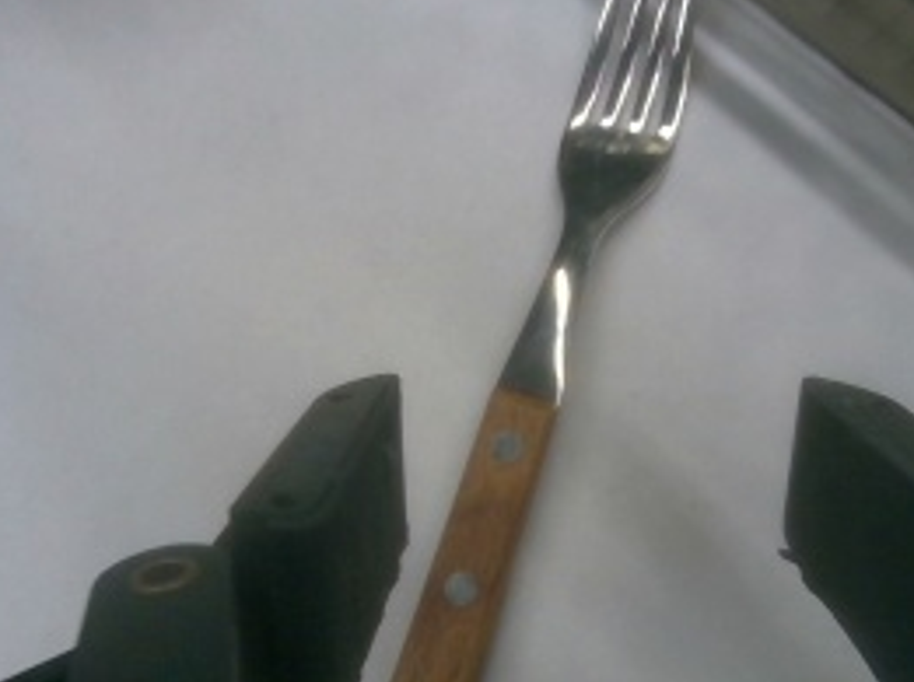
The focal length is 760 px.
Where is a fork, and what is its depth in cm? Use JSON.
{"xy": [635, 82], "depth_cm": 17.1}
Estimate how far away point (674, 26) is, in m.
0.173
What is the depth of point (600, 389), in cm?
15.6
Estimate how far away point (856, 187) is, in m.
0.158
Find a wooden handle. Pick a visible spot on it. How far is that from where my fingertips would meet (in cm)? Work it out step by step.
Where the fingertips would meet: at (587, 436), depth ~ 11.2 cm
Wooden handle: at (449, 641), depth ~ 13.7 cm
Forward = object depth - fingertip depth = 13.7 - 11.2 = 2.5 cm
Right of the fingertips ~ -2.3 cm
Down from the fingertips ~ 3.9 cm
Straight-line distance = sqrt(forward**2 + right**2 + down**2) = sqrt(2.5**2 + (-2.3)**2 + 3.9**2) = 5.2 cm
